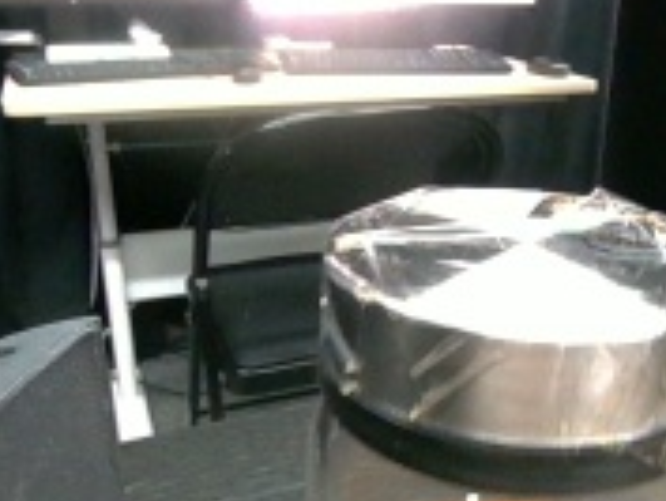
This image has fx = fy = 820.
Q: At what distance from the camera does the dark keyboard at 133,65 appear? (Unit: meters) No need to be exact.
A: Estimated at 1.7 meters.
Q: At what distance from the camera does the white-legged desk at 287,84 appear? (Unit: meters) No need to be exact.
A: Estimated at 1.6 meters.
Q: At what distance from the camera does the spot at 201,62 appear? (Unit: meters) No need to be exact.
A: Estimated at 1.7 meters.
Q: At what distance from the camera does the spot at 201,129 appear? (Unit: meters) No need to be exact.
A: Estimated at 1.7 meters.
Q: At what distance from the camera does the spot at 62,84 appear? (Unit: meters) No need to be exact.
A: Estimated at 1.5 meters.
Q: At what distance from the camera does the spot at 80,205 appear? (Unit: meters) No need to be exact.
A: Estimated at 1.8 meters.
